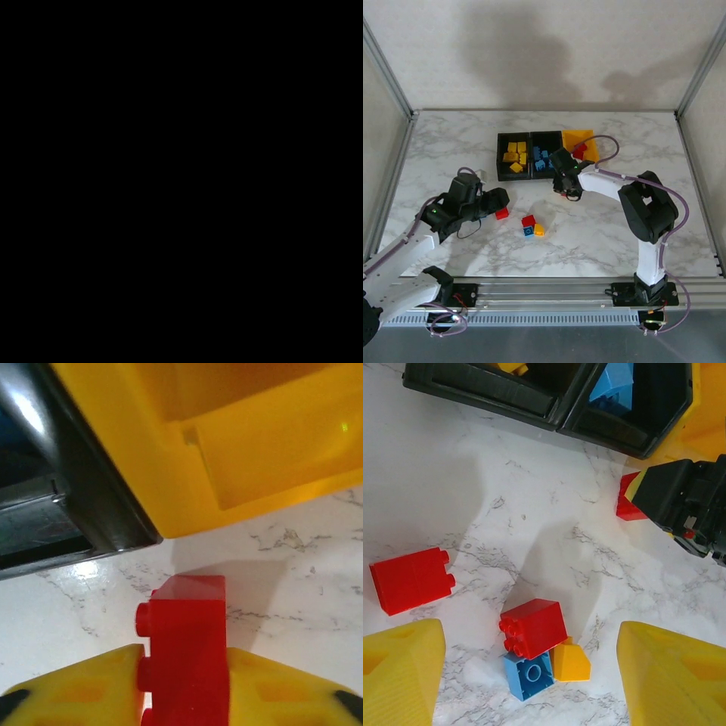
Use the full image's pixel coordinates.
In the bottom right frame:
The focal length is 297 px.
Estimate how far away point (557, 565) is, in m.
0.275
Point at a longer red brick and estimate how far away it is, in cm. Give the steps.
Location: (411, 580)
Edge pixels: (407, 554), (421, 604)
Apparent span = √((421 - 407)² + (604 - 554)²) = 52 px
True span ≈ 3.1 cm
Distance from the camera = focal length × true span / apparent span = 297 × 3.1 / 52 = 17.7 cm
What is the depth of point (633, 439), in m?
0.287
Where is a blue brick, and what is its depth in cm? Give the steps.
Location: (528, 674)
Edge pixels: (507, 678), (552, 670)
Apparent span = √((552 - 507)² + (678 - 670)²) = 46 px
True span ≈ 3.6 cm
Distance from the camera = focal length × true span / apparent span = 297 × 3.6 / 46 = 23.2 cm
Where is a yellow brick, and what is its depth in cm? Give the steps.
Location: (571, 661)
Edge pixels: (568, 638), (573, 681)
Apparent span = √((573 - 568)² + (681 - 638)²) = 43 px
True span ≈ 3.4 cm
Distance from the camera = focal length × true span / apparent span = 297 × 3.4 / 43 = 23.5 cm
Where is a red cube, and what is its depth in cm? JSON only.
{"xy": [533, 628], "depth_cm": 22.0}
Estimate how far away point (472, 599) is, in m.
0.228
